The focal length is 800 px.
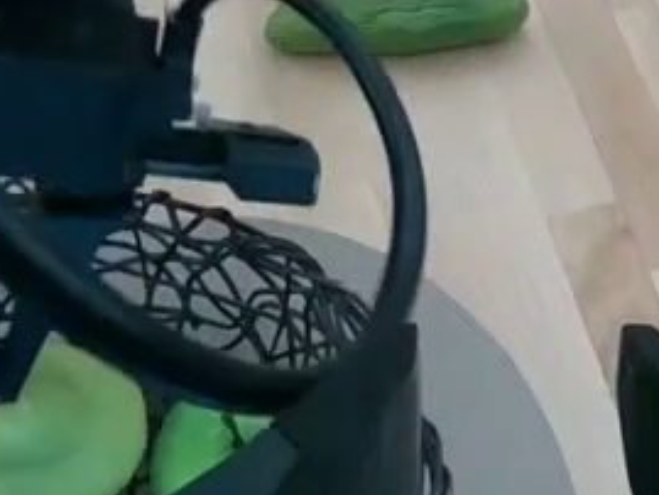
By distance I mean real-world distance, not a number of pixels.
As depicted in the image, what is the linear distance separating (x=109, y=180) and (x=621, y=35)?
405mm

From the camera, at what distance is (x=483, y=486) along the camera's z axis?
15.96 inches

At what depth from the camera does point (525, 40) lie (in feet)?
1.669

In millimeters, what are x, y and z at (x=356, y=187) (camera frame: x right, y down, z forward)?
(18, -36, 475)

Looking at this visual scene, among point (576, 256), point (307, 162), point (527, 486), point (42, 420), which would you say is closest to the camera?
point (307, 162)

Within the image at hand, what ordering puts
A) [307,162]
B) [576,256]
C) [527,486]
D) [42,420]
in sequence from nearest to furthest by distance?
[307,162] → [42,420] → [527,486] → [576,256]

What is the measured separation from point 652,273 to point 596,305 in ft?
0.132

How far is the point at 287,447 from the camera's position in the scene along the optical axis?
7.3 cm

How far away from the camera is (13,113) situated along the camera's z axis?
7.83 inches

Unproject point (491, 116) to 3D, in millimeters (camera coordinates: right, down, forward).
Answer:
(102, -82, 488)

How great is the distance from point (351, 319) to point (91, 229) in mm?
118

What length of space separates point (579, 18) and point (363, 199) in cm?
19.8

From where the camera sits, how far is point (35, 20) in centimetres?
20.4

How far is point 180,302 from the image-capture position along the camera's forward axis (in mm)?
418

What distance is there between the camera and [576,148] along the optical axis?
47.6cm

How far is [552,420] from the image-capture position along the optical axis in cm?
41.5

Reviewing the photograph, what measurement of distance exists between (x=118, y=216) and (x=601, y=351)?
11.34 inches

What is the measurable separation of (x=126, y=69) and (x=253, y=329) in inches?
8.71

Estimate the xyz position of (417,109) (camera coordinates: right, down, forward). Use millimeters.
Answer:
(57, -87, 493)

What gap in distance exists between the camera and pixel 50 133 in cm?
20.3

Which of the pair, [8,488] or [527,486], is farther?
[527,486]

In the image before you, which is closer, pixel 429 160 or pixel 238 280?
pixel 238 280
